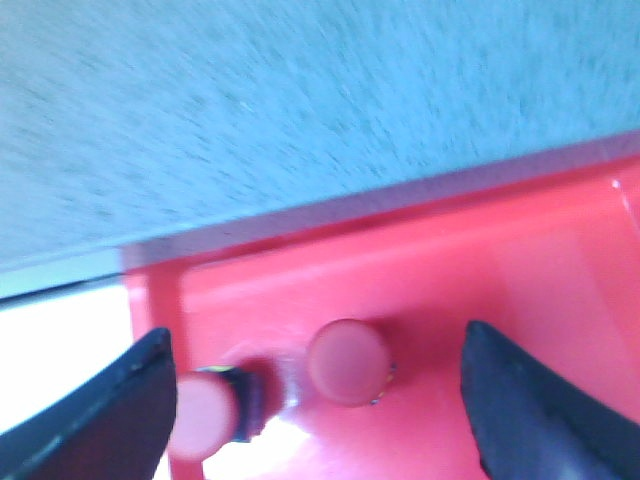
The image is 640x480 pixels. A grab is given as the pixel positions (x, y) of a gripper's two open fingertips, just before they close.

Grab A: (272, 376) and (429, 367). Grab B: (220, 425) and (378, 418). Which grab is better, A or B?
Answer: A

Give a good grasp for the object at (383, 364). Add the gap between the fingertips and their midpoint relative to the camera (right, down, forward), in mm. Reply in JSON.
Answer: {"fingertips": [[333, 303], [365, 425]], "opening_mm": 61, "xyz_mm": [16, 67, 248]}

